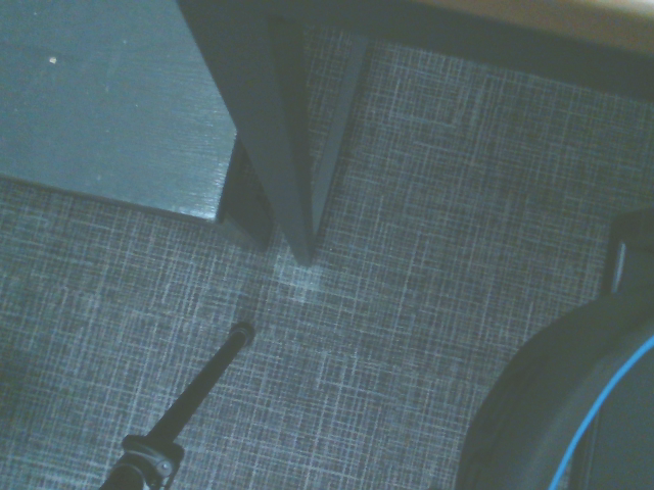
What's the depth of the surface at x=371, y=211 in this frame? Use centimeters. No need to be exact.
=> 81 centimeters
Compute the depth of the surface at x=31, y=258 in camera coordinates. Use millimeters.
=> 813 millimeters
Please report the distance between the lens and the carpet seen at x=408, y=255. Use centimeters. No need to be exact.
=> 81 centimeters
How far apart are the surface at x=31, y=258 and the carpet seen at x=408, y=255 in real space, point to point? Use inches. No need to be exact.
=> 19 inches
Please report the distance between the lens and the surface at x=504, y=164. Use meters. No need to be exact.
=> 0.82 meters
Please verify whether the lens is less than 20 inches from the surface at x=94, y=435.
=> nope
